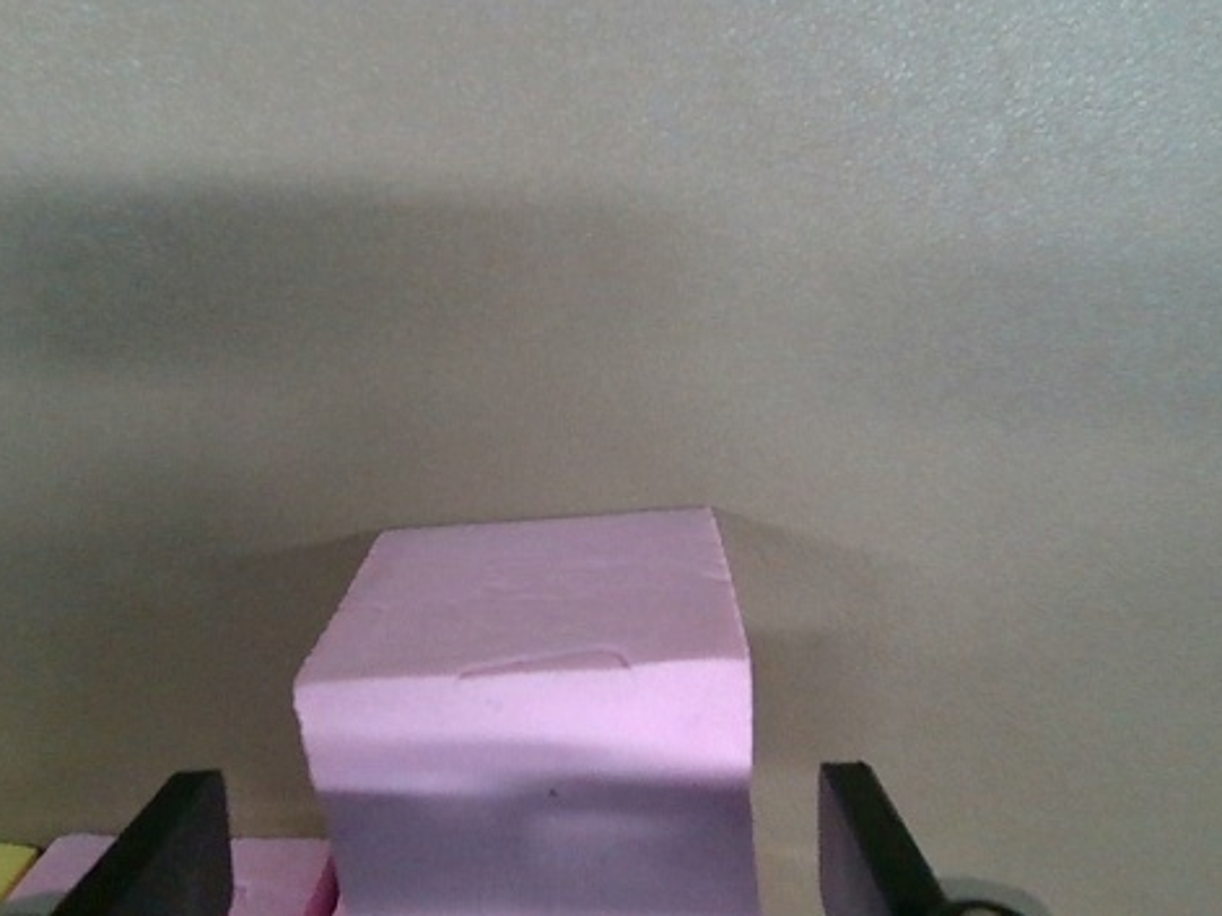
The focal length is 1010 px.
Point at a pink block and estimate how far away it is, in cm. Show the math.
Location: (525, 696)
Opposite edges: (321, 795), (751, 764)
Apparent size = √((751 - 321)² + (795 - 764)²) = 431 px
Physical size ≈ 6.0 cm
Distance from the camera = focal length · physical size / apparent size = 1010 · 6.0 / 431 = 14.1 cm
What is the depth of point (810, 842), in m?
0.206
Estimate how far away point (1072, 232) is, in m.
0.174
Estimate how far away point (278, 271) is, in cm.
17.7
